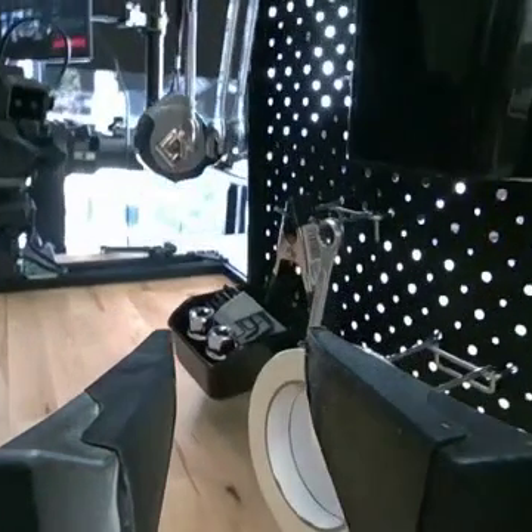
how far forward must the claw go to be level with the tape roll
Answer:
13.7 centimetres
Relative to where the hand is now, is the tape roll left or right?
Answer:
right
